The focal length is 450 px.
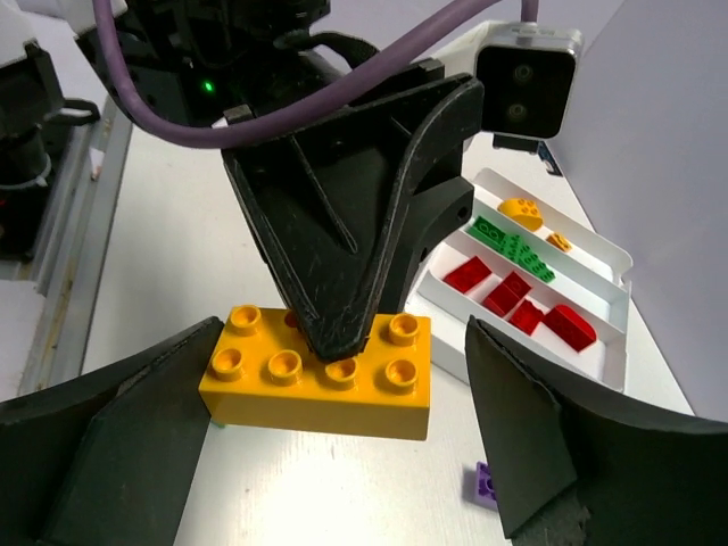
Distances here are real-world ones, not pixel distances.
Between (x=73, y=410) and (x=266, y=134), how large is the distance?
0.321 ft

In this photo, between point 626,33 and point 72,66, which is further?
point 626,33

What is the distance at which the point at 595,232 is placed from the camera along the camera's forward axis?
0.665m

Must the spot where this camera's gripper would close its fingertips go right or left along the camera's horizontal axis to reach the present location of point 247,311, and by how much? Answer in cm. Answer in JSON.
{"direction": "left", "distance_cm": 3.0}

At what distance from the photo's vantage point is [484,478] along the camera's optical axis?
0.413 meters

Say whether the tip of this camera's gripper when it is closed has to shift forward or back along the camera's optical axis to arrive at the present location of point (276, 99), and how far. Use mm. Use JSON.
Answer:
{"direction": "forward", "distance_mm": 27}

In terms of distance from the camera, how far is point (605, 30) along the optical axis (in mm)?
737

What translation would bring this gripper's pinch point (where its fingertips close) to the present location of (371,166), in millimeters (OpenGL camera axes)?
(9, 56, -8)

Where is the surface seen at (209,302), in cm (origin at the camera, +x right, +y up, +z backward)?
(-15.4, -2.2, -44.3)

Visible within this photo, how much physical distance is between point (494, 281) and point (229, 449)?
379mm

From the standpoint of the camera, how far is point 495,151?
2.545 ft

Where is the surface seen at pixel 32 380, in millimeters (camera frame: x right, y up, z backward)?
(-270, -82, -359)

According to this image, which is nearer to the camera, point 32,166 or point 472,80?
point 472,80

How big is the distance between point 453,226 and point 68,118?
500 millimetres

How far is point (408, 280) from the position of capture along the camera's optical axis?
0.176 metres

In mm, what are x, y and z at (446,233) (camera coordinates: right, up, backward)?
(38, 21, -207)

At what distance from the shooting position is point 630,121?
68.5 cm

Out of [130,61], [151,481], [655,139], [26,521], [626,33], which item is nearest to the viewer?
[26,521]

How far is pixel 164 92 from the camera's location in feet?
0.754

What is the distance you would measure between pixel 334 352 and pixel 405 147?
0.265 feet

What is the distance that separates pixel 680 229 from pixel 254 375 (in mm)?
673

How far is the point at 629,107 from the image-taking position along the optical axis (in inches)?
27.10

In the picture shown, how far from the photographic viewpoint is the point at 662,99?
63.7 centimetres

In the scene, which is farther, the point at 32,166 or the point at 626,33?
the point at 626,33

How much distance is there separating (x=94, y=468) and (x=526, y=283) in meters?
0.525

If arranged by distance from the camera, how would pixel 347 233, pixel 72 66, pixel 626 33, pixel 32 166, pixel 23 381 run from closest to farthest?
pixel 347 233 < pixel 23 381 < pixel 32 166 < pixel 72 66 < pixel 626 33

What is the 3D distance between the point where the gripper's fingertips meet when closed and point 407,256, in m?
0.044
